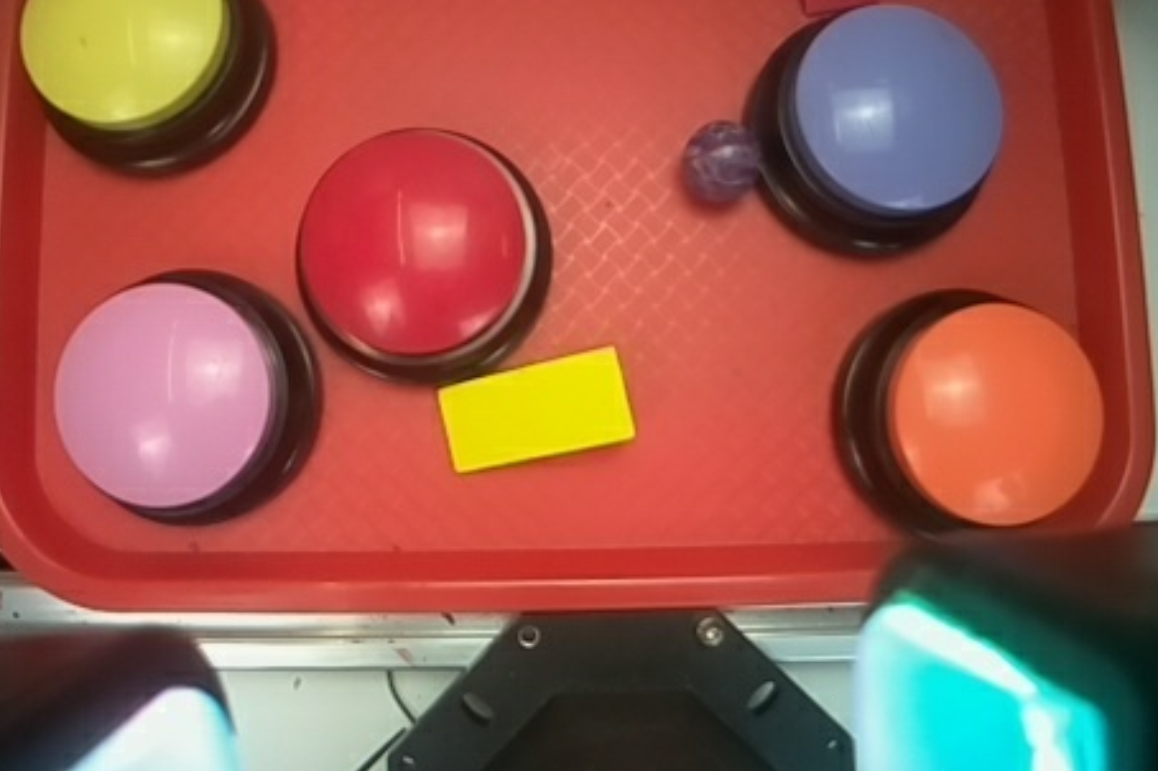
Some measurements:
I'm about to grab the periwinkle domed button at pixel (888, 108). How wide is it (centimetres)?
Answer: 8.0 centimetres.
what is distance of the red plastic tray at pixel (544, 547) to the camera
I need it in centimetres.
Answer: 29.2 centimetres.
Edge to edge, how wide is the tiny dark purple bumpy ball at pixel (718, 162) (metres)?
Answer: 0.025 metres.
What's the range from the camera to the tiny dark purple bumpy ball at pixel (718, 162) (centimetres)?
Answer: 27.6 centimetres.
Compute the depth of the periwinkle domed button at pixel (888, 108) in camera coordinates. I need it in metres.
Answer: 0.268 metres.
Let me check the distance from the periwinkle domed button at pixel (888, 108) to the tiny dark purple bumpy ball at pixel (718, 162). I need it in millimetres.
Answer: 57 millimetres.
